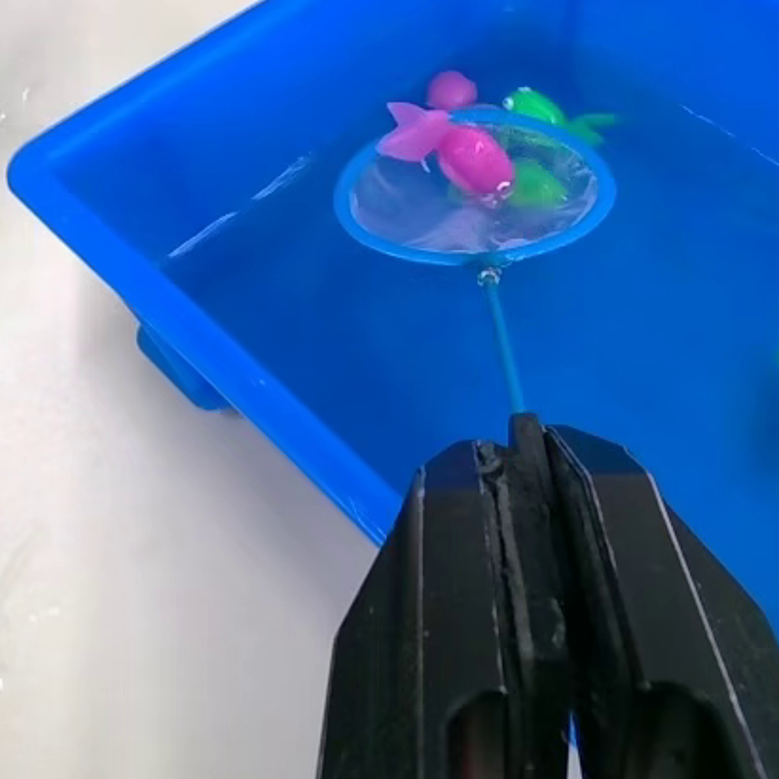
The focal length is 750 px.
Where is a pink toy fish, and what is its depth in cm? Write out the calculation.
Position in the image: (472, 160)
Opposite edges: (396, 125), (512, 177)
Span in pixels = sqrt((512 - 396)^2 + (177 - 125)^2) = 127 px
True span ≈ 3.6 cm
Distance from the camera = focal length * true span / span in pixels = 750 * 3.6 / 127 = 21.3 cm
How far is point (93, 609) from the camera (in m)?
0.210
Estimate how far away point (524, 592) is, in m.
0.065
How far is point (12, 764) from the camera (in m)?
0.192
